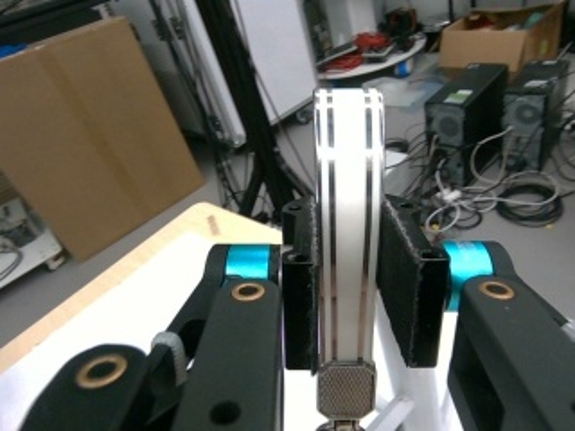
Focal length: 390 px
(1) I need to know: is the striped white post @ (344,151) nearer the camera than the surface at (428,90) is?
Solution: Yes
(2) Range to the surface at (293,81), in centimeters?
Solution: About 246.9 cm
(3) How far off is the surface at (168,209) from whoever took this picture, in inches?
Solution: About 84.3 in
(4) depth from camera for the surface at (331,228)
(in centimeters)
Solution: About 9.2 cm
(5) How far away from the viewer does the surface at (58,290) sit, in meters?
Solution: About 1.807 m
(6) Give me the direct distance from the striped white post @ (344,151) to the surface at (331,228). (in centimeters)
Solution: About 1.8 cm
